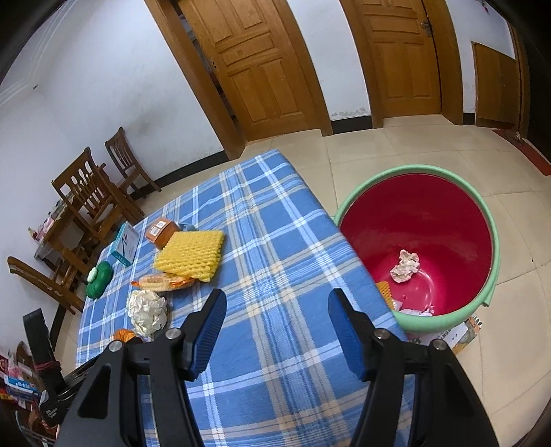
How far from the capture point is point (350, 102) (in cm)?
134.1

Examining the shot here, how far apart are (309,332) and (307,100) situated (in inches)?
74.96

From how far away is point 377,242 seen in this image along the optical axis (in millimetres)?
389

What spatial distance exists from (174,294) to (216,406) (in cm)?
15.9

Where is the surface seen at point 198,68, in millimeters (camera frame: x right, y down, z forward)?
(-654, -1446, 1266)

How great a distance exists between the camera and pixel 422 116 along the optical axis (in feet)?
4.645

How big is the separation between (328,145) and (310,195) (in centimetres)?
141.2

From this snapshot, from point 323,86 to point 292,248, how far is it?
1.598 m

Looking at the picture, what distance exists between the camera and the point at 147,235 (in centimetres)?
28.6

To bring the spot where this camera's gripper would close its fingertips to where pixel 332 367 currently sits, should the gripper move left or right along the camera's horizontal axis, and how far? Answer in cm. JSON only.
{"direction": "right", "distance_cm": 4.4}

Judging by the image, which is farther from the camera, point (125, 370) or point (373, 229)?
point (373, 229)

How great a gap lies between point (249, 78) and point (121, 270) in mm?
1899

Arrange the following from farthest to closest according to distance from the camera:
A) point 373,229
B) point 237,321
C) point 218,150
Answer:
point 218,150, point 373,229, point 237,321

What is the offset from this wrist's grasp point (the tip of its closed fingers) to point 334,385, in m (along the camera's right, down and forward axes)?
(0.044, 0.078, 0.002)

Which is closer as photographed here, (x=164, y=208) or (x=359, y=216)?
(x=359, y=216)

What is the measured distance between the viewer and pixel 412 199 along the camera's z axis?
1.001 ft

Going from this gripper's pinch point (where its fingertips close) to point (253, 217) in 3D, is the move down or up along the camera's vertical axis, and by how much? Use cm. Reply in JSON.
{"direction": "up", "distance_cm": 6.8}

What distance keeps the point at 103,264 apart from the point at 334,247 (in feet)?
1.559

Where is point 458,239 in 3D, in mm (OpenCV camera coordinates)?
(314, 1, 264)

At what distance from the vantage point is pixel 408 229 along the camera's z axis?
0.363 m

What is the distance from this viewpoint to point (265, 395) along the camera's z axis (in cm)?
14.3

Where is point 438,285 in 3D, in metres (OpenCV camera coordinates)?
(0.347, 0.100, 0.348)

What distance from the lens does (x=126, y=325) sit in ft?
0.815

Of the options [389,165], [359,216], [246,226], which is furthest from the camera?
[389,165]

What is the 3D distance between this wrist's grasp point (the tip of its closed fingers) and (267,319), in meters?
0.074

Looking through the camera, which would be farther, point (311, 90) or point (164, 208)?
point (311, 90)

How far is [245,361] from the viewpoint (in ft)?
0.556
